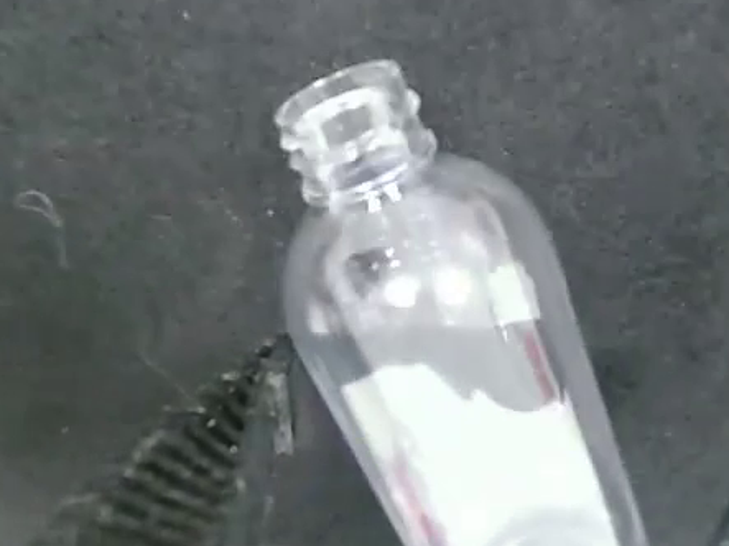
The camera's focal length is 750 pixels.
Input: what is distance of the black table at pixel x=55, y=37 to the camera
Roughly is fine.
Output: The black table at pixel x=55, y=37 sits about 5 inches away.
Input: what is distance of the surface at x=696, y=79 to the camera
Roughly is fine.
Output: The surface at x=696, y=79 sits about 5 inches away.
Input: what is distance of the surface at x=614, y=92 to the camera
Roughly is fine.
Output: The surface at x=614, y=92 sits about 5 inches away.
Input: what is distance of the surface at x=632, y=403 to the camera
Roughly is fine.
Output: The surface at x=632, y=403 sits about 6 inches away.
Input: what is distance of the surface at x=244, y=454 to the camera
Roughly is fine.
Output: The surface at x=244, y=454 sits about 4 inches away.
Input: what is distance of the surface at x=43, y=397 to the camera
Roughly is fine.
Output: The surface at x=43, y=397 sits about 6 inches away.
